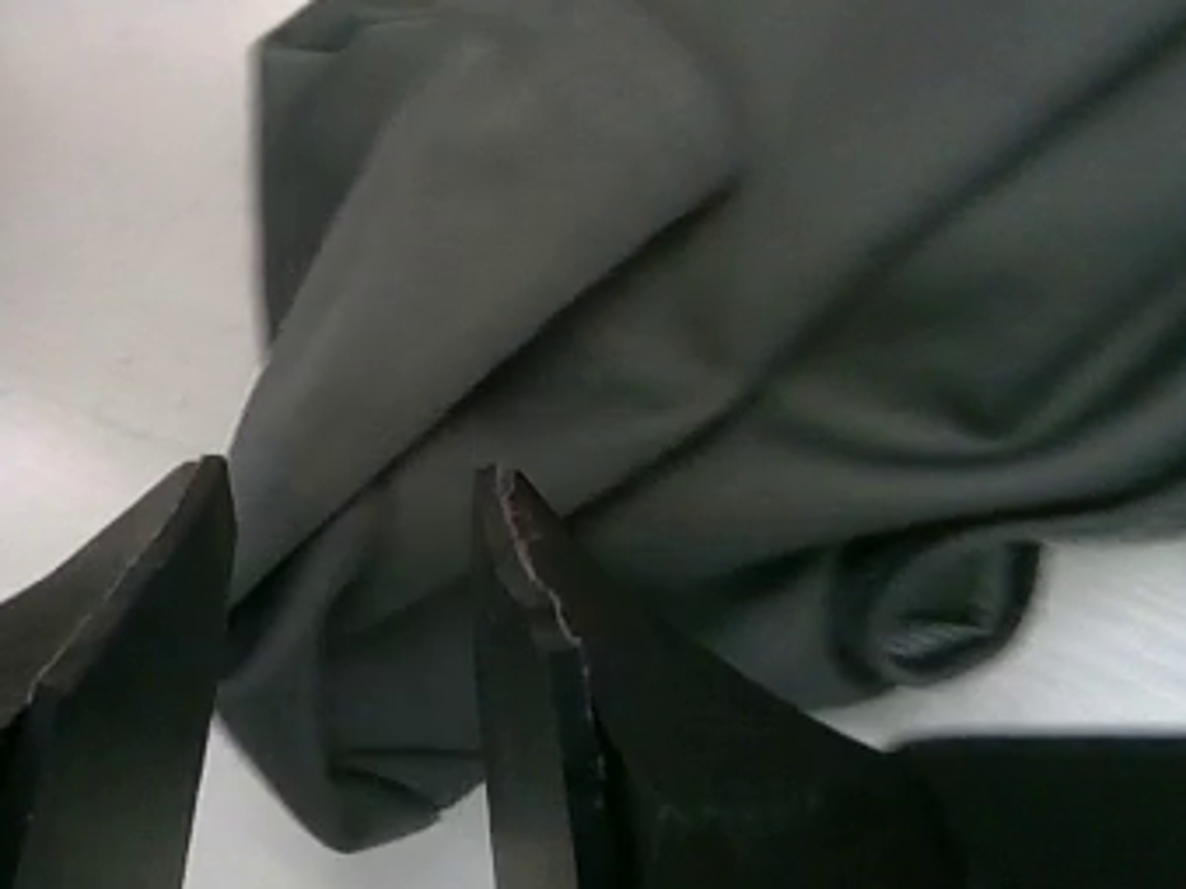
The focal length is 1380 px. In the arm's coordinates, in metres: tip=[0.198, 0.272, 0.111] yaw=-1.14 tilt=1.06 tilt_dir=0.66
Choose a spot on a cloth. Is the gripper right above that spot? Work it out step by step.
Cloth: pixel (932, 127)
Going straight down, the gripper lands at: (577, 515)
Error right in the image ≈ 0.061 m
Error up in the image ≈ 0.049 m
Image right, in the arm's axes = (cos(yaw), sin(yaw)) = (cos(-1.14), sin(-1.14)) = (0.418, -0.909)
Image up, in the arm's axes = (-sin(yaw), cos(yaw)) = (0.909, 0.418)
Move = error right * image right + error up * image up = 0.061 * (0.418, -0.909) + 0.049 * (0.909, 0.418) = (0.070, -0.035) m
Target = tip + move = (0.198, 0.272) + (0.070, -0.035) = (0.268, 0.237) m
Length of the move = sqrt(0.070^2 + (-0.035)^2) = 0.078 m
Lined up (within 0.02 m)? 0.078 >= 0.02, so no
